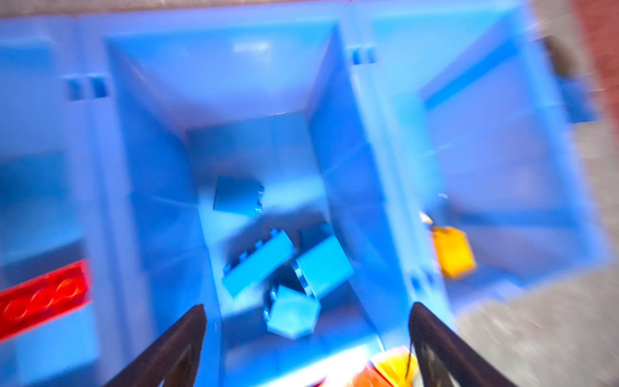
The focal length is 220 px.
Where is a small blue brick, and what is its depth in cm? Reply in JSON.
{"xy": [291, 319], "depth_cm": 18.6}
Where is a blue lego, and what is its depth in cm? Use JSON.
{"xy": [239, 194], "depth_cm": 20.3}
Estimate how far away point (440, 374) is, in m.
0.08
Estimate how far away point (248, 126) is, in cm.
22.7
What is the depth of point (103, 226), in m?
0.10
